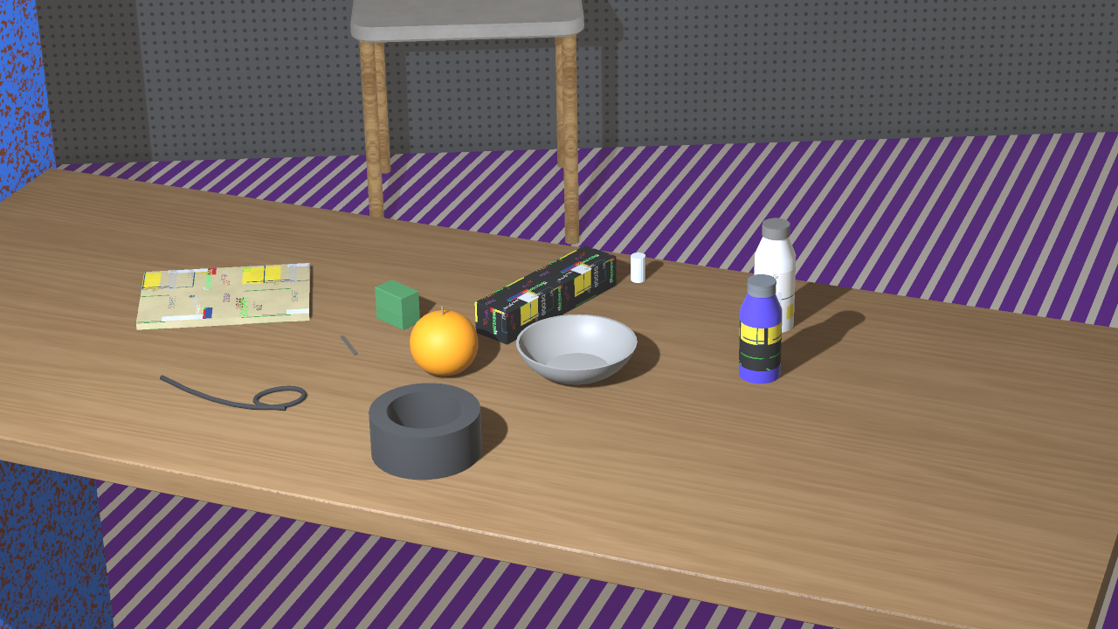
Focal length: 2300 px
[INFO] the book at [224, 296] depth estimate (m): 2.6
[INFO] Euclidean distance the cap at [638, 267] to the block at [397, 304] (m): 0.3
[INFO] depth to pixel [999, 278] (m): 4.3
